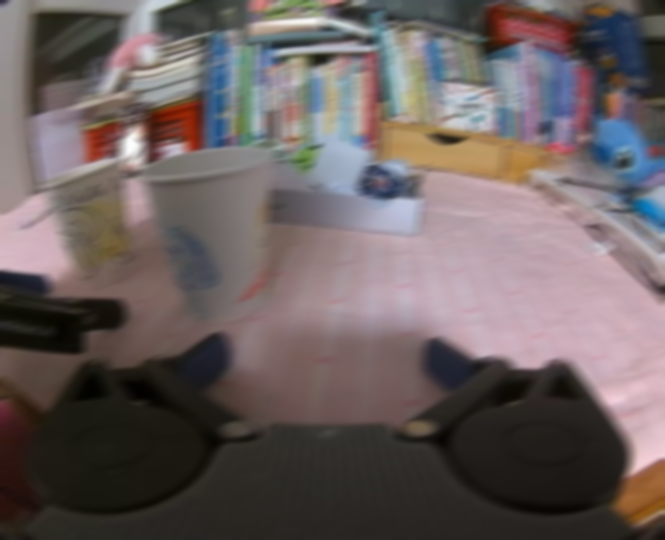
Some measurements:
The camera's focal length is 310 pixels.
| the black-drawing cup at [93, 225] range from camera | 17.0cm |
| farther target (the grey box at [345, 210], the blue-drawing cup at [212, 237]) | the grey box |
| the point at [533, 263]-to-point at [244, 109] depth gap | 32.7cm |
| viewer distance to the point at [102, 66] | 53.6cm |
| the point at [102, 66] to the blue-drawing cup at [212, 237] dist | 88.8cm |
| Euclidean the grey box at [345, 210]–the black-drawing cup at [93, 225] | 21.3cm |
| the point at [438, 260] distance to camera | 24.3cm |
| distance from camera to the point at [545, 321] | 17.2cm |
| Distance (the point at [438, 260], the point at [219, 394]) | 19.1cm |
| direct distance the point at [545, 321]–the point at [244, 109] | 63.2cm |
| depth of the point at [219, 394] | 12.9cm |
